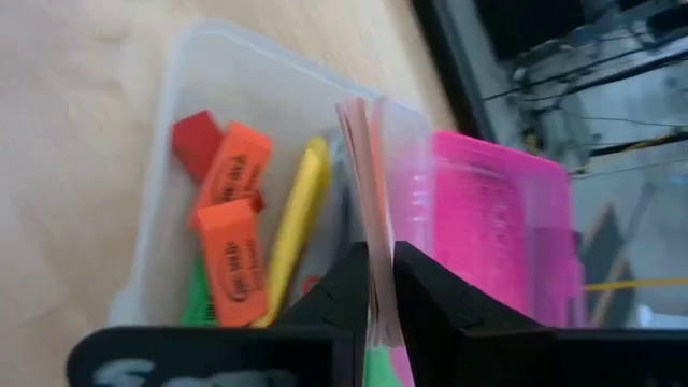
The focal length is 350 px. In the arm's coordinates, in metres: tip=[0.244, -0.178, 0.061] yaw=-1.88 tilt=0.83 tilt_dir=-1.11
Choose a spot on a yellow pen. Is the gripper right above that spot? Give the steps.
Yellow pen: at (296, 237)
Going straight down, the gripper lands at: (287, 255)
Gap right in the picture ≈ 0.004 m
Gap up in the picture ≈ 0.008 m
Picture right, in the arm's axes = (cos(yaw), sin(yaw)) = (cos(-1.88), sin(-1.88)) = (-0.304, -0.953)
Picture up, in the arm's axes = (-sin(yaw), cos(yaw)) = (0.953, -0.304)
Move = gap right × picture right + gap up × picture up = 0.004 × (-0.304, -0.953) + 0.008 × (0.953, -0.304) = (0.006, -0.006) m
Target = tip + move = (0.244, -0.178) + (0.006, -0.006) = (0.250, -0.184) m
Distance to move = √(0.006² + (-0.006)²) = 0.008 m
Lined up (within 0.02 m)? 0.008 < 0.02, so yes
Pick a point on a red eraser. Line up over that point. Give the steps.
Red eraser: at (198, 140)
Going straight down, the gripper lands at: (287, 255)
Gap right in the picture ≈ -0.042 m
Gap up in the picture ≈ 0.044 m
Picture right, in the arm's axes = (cos(yaw), sin(yaw)) = (cos(-1.88), sin(-1.88)) = (-0.304, -0.953)
Picture up, in the arm's axes = (-sin(yaw), cos(yaw)) = (0.953, -0.304)
Move = gap right × picture right + gap up × picture up = -0.042 × (-0.304, -0.953) + 0.044 × (0.953, -0.304) = (0.055, 0.027) m
Target = tip + move = (0.244, -0.178) + (0.055, 0.027) = (0.299, -0.151) m
Distance to move = √(0.055² + 0.027²) = 0.061 m
Lined up before moving (within 0.02 m)? 0.061 ≥ 0.02, so no
